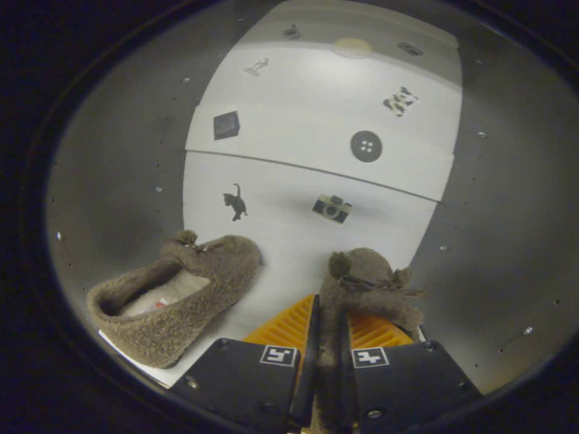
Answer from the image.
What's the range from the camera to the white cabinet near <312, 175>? 8.1 inches
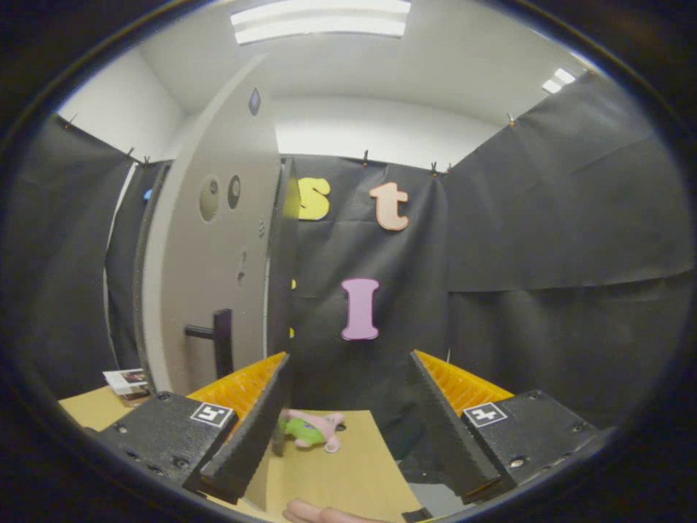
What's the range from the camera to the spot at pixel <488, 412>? 2.3 inches
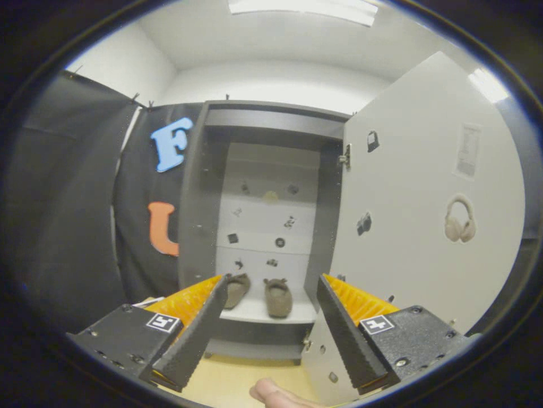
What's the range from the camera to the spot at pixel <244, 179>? 25.9 inches
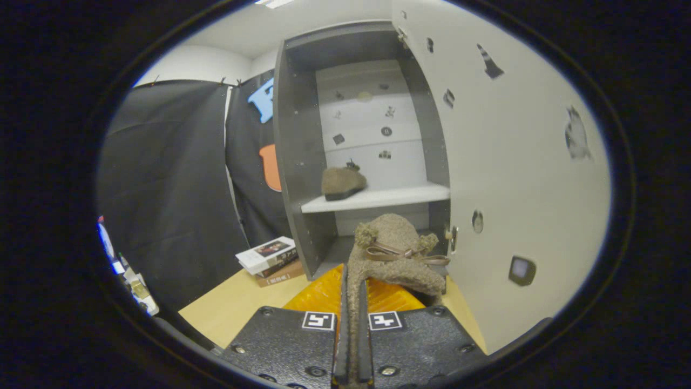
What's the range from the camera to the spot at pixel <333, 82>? 21.7 inches
